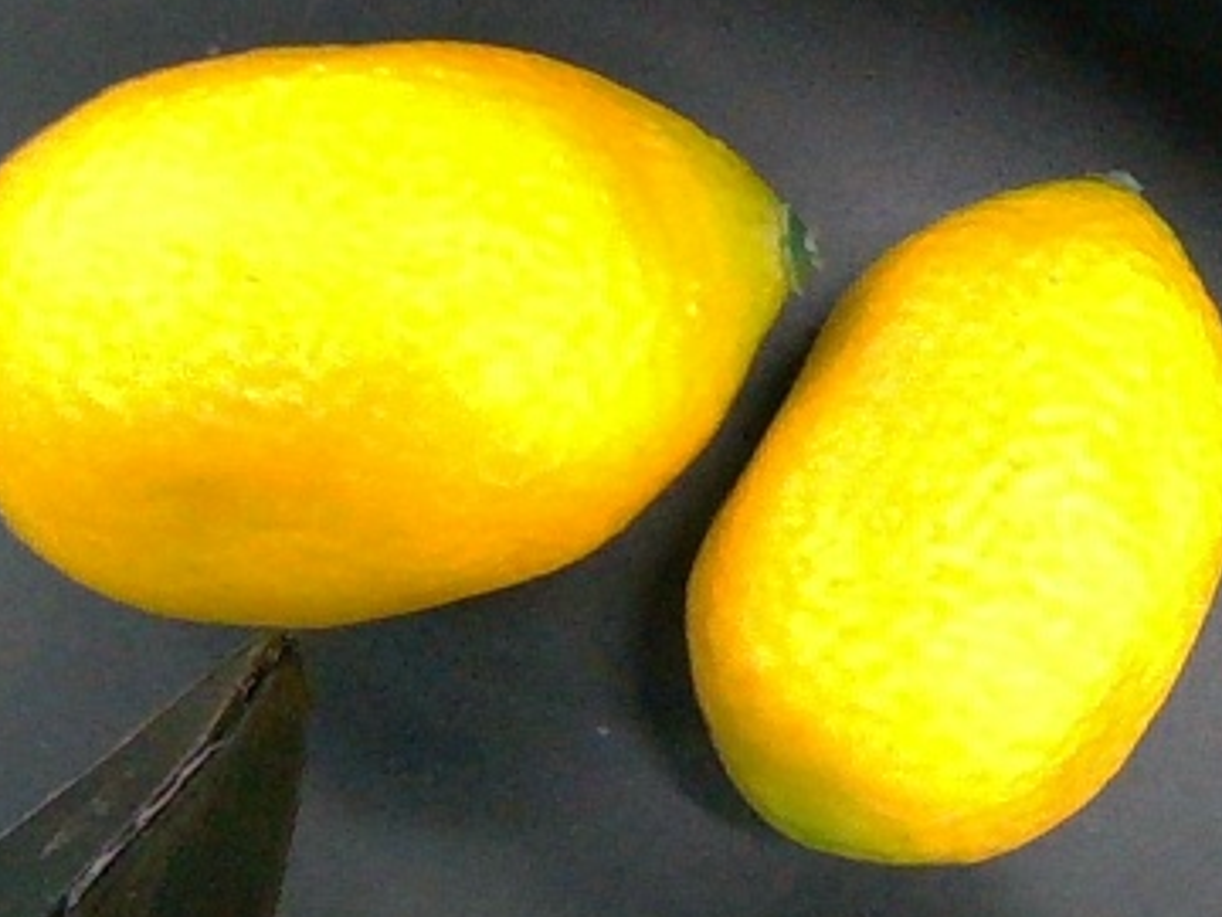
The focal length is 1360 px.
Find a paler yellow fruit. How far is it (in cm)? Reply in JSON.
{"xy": [965, 551], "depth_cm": 12.6}
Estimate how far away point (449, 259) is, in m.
0.119
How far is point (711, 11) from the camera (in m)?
0.180
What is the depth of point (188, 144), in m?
0.120
